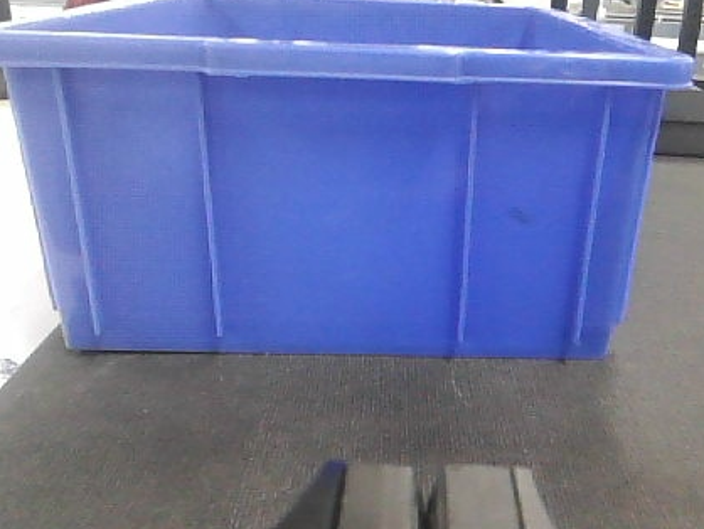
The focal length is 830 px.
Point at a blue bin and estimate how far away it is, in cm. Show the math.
Position in the image: (329, 179)
Edge pixels: (25, 169), (650, 179)
Size in the image = sqrt((650 - 25)^2 + (179 - 169)^2) = 625 px
Actual size ≈ 32.2 cm
Distance from the camera = focal length * actual size / size in the image = 830 * 32.2 / 625 = 42.8 cm
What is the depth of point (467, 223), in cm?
45.1
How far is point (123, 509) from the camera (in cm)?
33.7
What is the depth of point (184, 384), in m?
0.44
